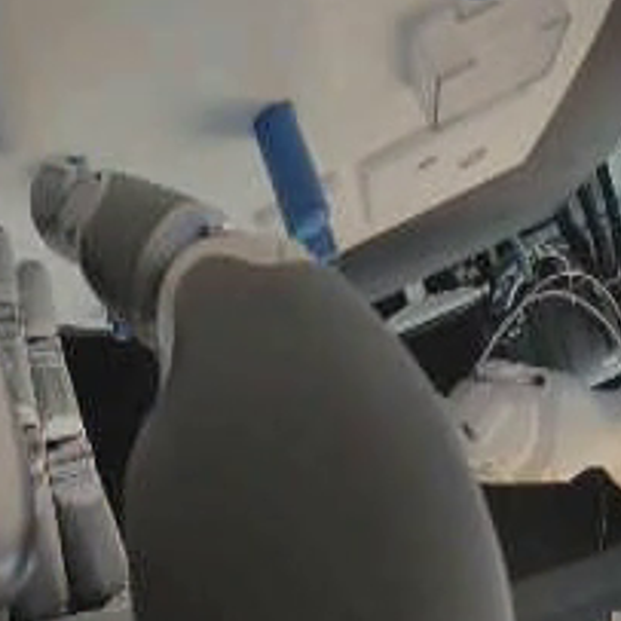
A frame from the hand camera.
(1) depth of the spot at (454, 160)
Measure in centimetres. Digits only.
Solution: 29.1
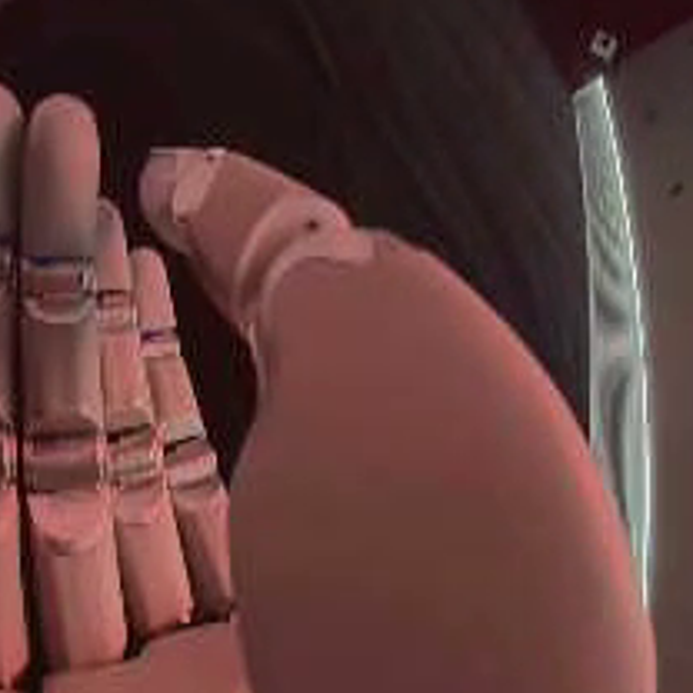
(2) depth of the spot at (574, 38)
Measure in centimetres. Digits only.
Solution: 247.8
